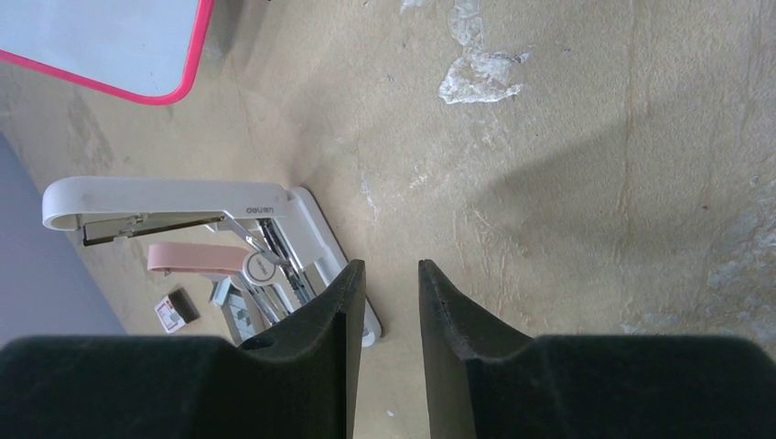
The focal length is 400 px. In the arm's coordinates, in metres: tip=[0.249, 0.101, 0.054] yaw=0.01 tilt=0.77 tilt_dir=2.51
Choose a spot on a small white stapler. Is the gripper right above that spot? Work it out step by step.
Small white stapler: at (114, 208)
Spot straight below the gripper: (452, 224)
Offset right in the image ≈ -0.100 m
Offset up in the image ≈ 0.016 m
Image right, in the arm's axes = (cos(yaw), sin(yaw)) = (cos(0.01), sin(0.01)) = (1.000, 0.010)
Image up, in the arm's axes = (-sin(yaw), cos(yaw)) = (-0.010, 1.000)
Move = offset right * image right + offset up * image up = -0.100 * (1.000, 0.010) + 0.016 * (-0.010, 1.000) = (-0.100, 0.015) m
Goal = tip + move = (0.249, 0.101) + (-0.100, 0.015) = (0.149, 0.116) m
Distance to move = sqrt((-0.100)^2 + 0.015^2) = 0.101 m
Lined up (within 0.02 m)? 0.101 >= 0.02, so no
